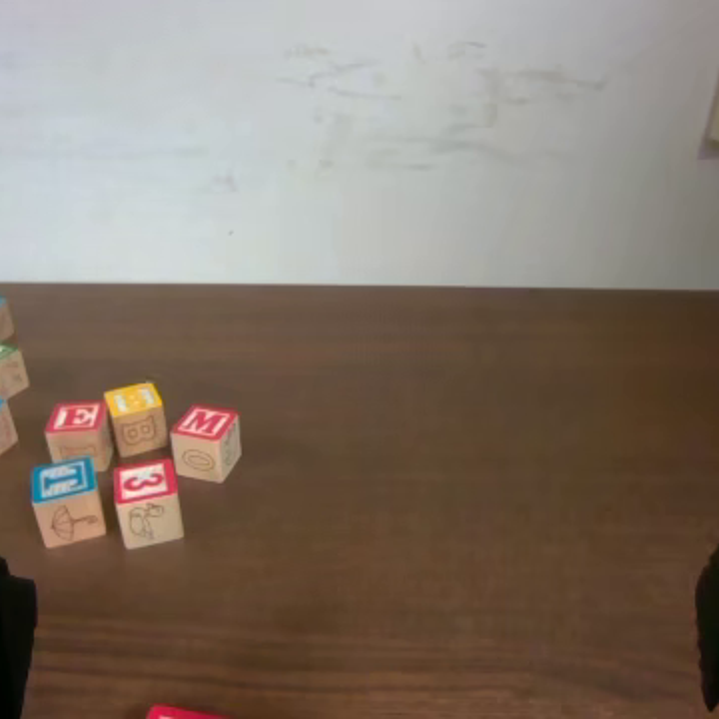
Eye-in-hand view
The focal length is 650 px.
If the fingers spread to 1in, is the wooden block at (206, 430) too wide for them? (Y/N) Y.
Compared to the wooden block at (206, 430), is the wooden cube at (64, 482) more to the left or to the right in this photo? Left.
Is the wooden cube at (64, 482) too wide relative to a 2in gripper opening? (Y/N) N.
